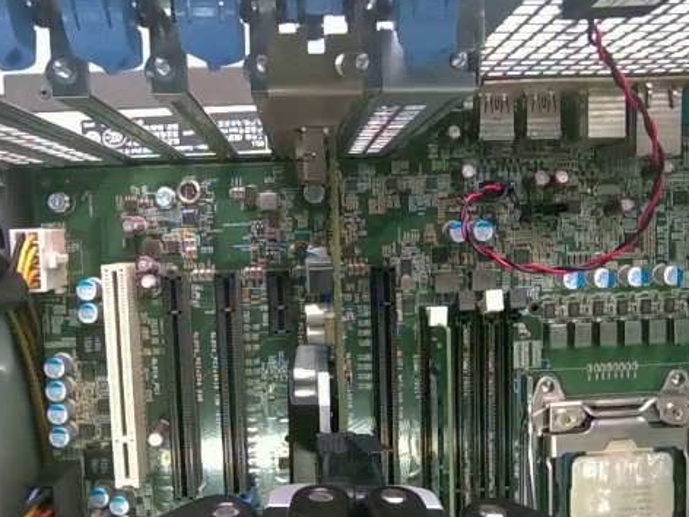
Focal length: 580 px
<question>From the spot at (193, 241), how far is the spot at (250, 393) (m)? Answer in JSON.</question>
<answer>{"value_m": 0.065}</answer>
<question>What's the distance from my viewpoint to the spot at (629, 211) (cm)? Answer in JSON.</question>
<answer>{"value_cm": 23.8}</answer>
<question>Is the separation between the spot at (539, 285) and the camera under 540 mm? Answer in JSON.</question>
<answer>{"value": true}</answer>
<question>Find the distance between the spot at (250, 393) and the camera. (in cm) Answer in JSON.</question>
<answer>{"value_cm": 22.9}</answer>
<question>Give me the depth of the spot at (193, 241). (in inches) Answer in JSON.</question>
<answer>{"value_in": 8.9}</answer>
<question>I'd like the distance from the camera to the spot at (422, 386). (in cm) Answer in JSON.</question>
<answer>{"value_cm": 23.3}</answer>
